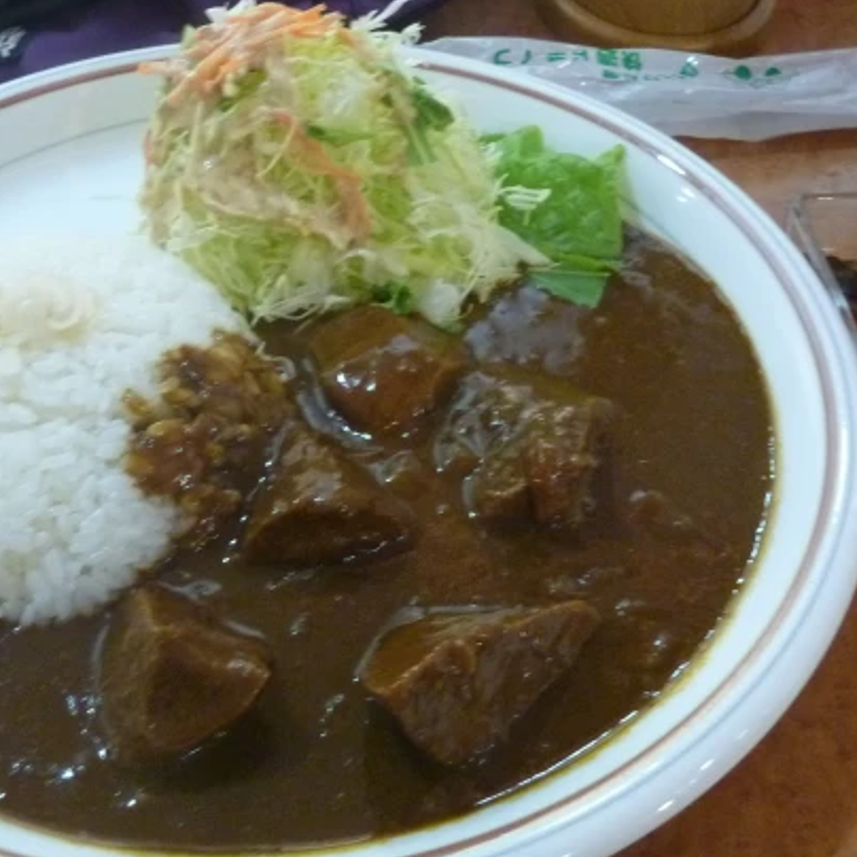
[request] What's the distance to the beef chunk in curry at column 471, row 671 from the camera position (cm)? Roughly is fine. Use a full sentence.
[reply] By my estimate, the beef chunk in curry at column 471, row 671 is 33 cm from the camera.
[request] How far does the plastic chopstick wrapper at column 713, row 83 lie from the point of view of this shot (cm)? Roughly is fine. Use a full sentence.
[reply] The camera is separated from the plastic chopstick wrapper at column 713, row 83 by 49 cm.
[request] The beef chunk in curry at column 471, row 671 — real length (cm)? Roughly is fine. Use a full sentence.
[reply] The length of the beef chunk in curry at column 471, row 671 is about 5 cm.
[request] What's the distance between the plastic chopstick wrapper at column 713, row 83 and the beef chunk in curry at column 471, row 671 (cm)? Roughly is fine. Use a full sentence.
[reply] In the real scene, the plastic chopstick wrapper at column 713, row 83 and the beef chunk in curry at column 471, row 671 are separated by 24 cm, point to point.
